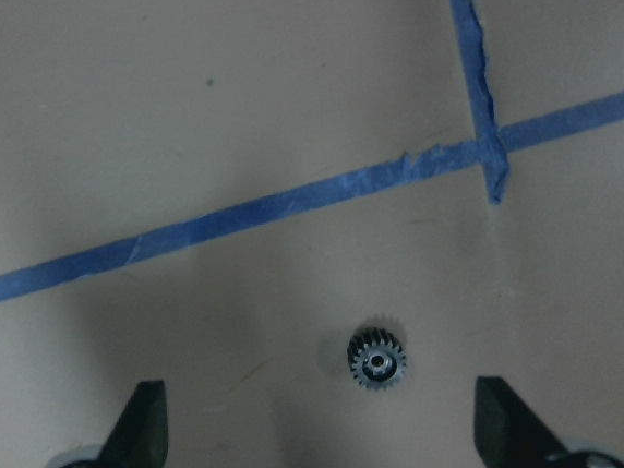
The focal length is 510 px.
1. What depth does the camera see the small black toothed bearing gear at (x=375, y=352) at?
19.5 cm.
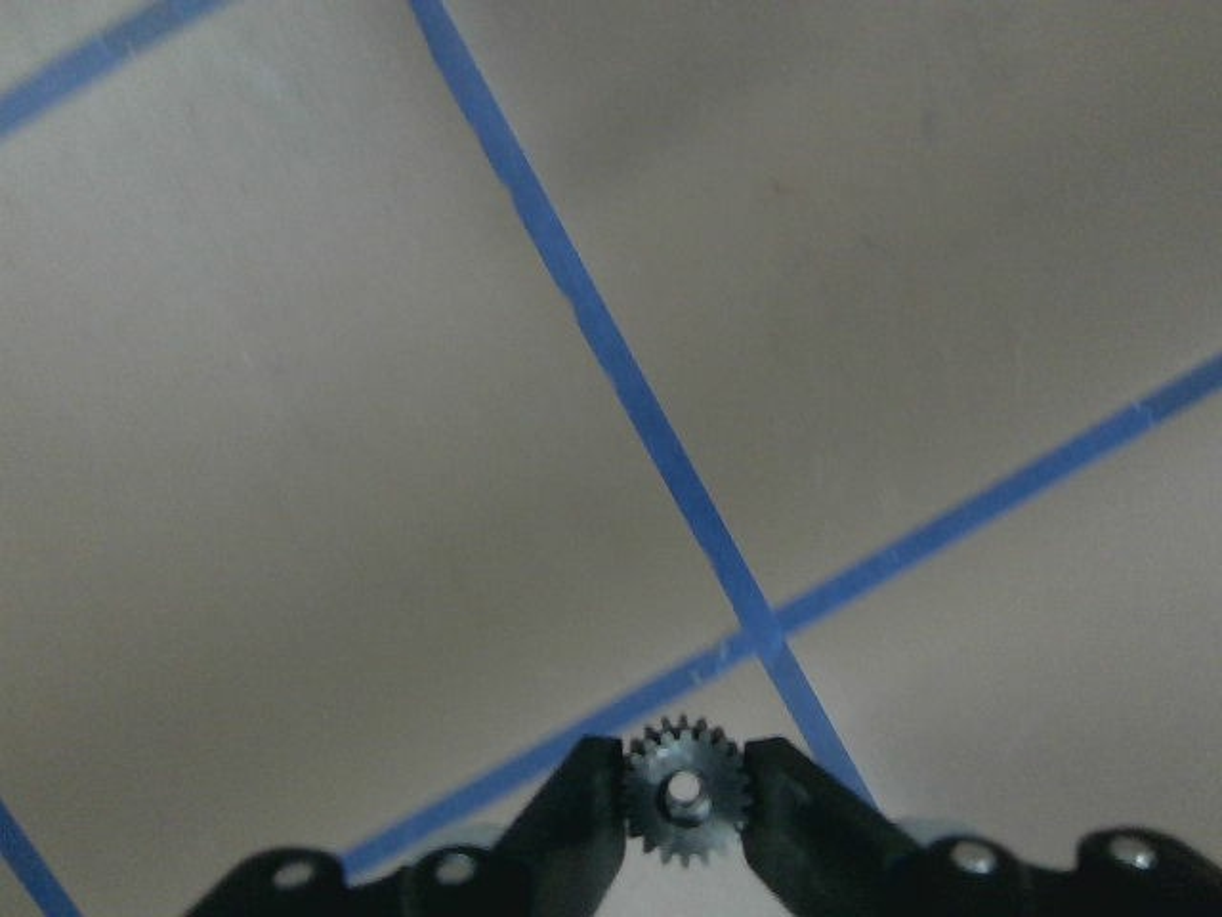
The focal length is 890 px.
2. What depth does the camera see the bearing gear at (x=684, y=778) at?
14.1 cm.
